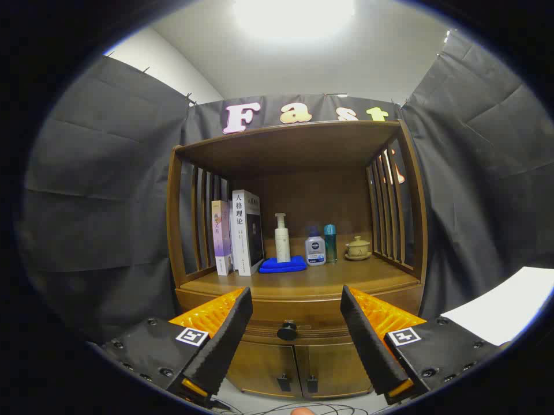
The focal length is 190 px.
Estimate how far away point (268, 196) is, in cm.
70.6
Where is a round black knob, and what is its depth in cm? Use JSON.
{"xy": [287, 333], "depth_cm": 30.2}
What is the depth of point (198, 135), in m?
1.23
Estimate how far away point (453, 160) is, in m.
0.88
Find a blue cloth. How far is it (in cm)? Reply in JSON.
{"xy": [271, 267], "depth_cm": 51.7}
